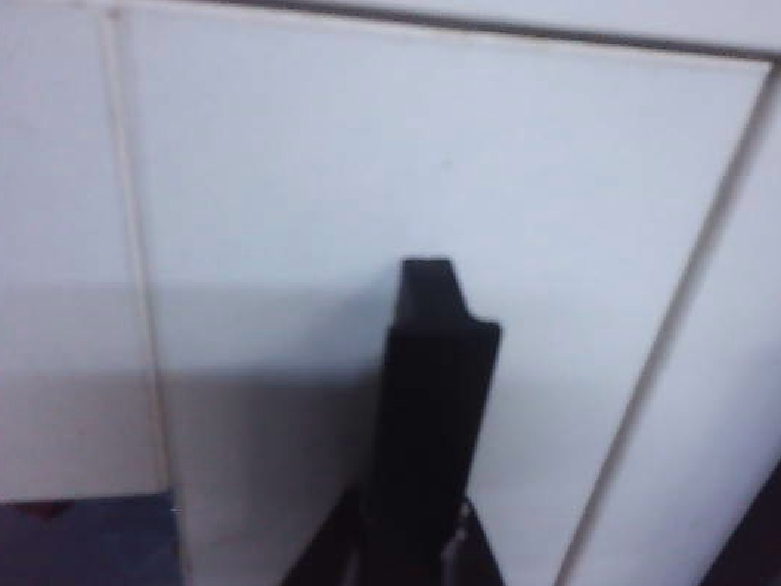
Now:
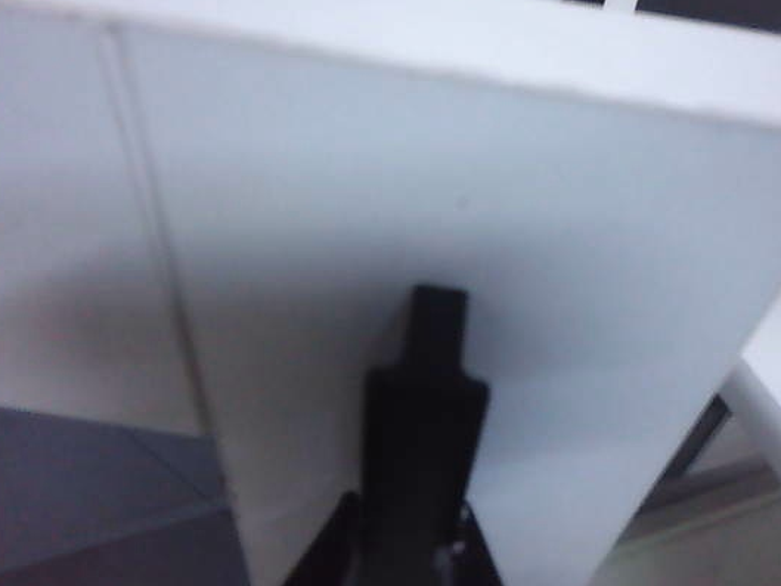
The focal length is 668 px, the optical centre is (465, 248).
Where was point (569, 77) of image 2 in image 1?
moved
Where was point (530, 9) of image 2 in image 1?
moved
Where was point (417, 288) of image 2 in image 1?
moved
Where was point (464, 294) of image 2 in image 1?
moved
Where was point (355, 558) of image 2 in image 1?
on the gripper
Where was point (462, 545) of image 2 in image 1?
on the gripper
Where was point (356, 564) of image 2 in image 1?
on the gripper
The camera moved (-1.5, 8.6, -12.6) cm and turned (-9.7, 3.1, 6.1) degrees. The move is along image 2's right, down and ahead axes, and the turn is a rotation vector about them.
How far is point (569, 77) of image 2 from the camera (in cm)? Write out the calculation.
Same point in image 1: it moved, so can't triangulate
Depth ≈ 7.2 cm
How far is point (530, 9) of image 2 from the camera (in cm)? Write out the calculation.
Same point in image 1: it moved, so can't triangulate
Depth ≈ 7.9 cm
